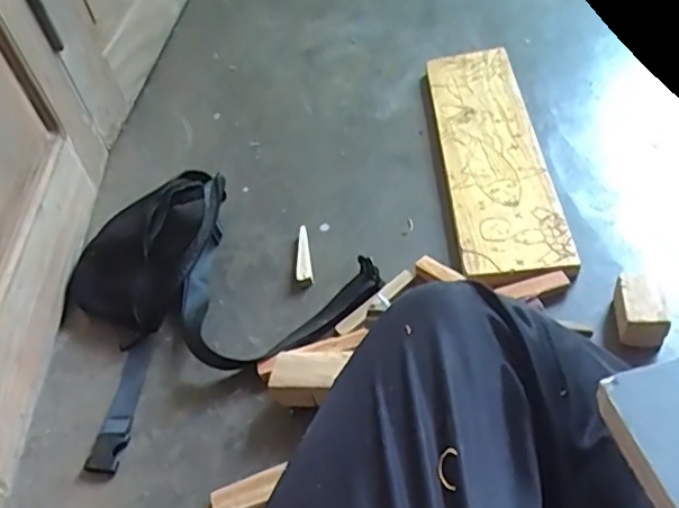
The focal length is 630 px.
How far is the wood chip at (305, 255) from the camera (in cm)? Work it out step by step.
Opposite edges: (304, 225), (304, 287)
True size ≈ 6.8 cm
Size in the image = 287 − 225 = 62 px
Depth = focal length × true size ÷ size in the image = 630 × 6.8 ÷ 62 = 69.1 cm
